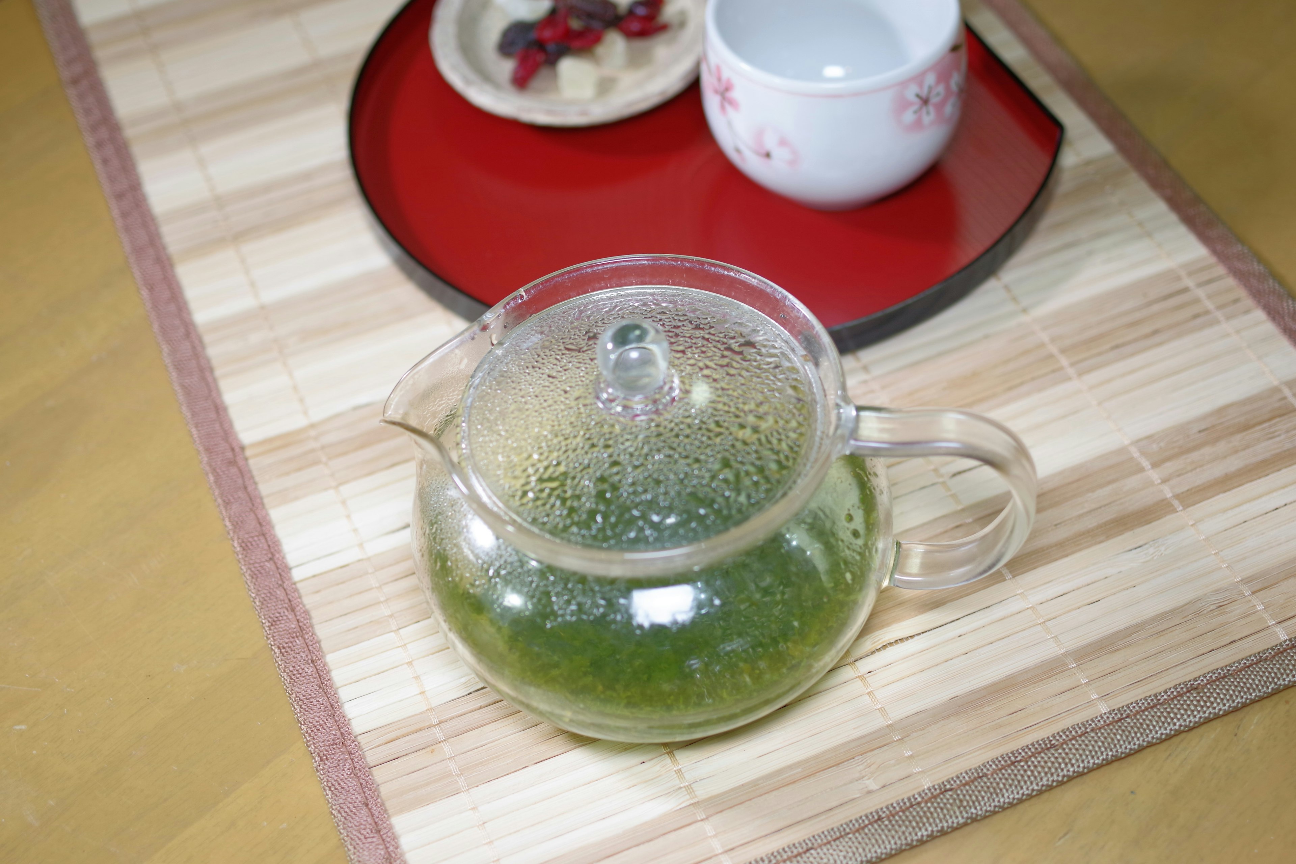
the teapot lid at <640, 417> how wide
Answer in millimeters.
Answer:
~89 millimeters
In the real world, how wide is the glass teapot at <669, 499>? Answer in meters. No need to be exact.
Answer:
~0.15 meters
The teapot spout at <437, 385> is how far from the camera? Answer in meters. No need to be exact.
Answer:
~0.45 meters
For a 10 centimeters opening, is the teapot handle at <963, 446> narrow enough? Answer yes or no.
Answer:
Yes
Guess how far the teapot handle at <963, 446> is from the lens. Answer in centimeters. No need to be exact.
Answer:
~41 centimeters
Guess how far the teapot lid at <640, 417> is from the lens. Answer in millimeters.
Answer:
~419 millimeters
